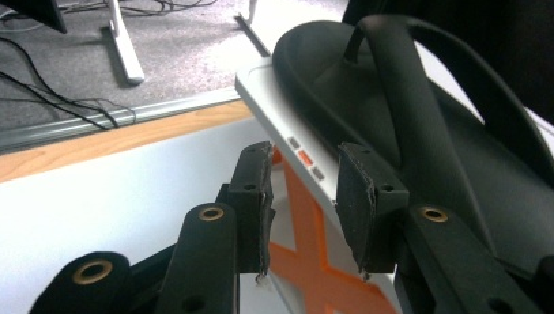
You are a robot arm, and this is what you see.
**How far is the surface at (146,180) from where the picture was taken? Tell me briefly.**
From the lens, the surface at (146,180) is about 34.7 centimeters away.

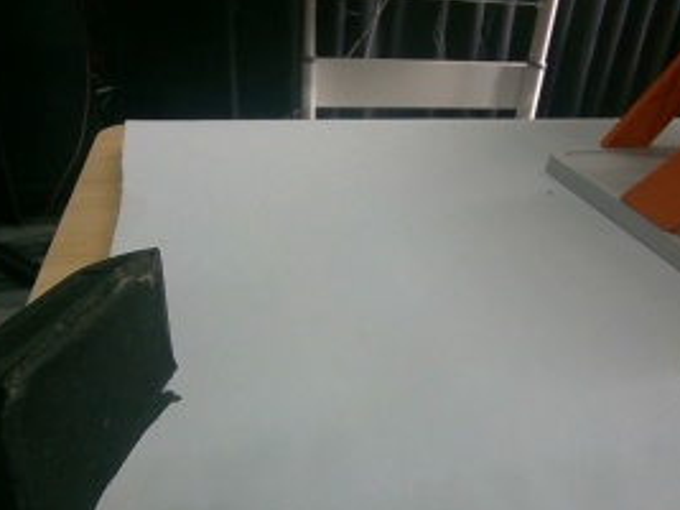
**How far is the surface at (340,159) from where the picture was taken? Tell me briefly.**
From the lens, the surface at (340,159) is about 35.5 centimeters away.

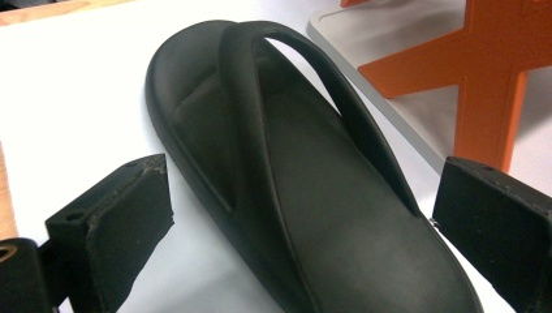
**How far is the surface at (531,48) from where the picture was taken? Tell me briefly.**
From the lens, the surface at (531,48) is about 13.4 centimeters away.

